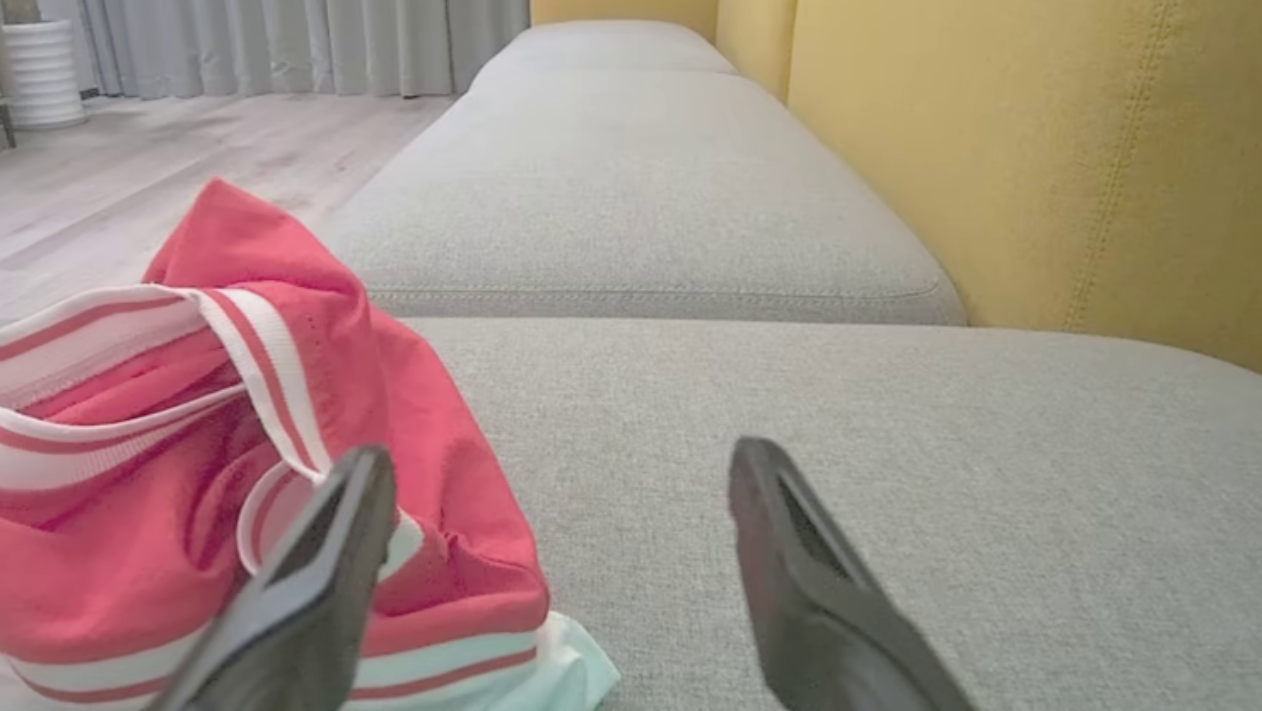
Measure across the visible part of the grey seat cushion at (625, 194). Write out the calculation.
Actual span ≈ 50.2 cm
Edges: (361, 190), (877, 198)
Apparent span = √((877 - 361)² + (198 - 190)²) = 516 px
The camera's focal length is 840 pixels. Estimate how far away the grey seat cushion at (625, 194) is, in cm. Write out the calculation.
Distance = focal length × actual span / apparent span = 840 × 50.2 / 516 = 81.7 cm
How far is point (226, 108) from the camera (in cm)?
346.3
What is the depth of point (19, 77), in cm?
293.4
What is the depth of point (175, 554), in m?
0.194
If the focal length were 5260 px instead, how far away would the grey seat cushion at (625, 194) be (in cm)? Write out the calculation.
Distance = focal length × actual span / apparent span = 5260 × 50.2 / 516 = 511.7 cm
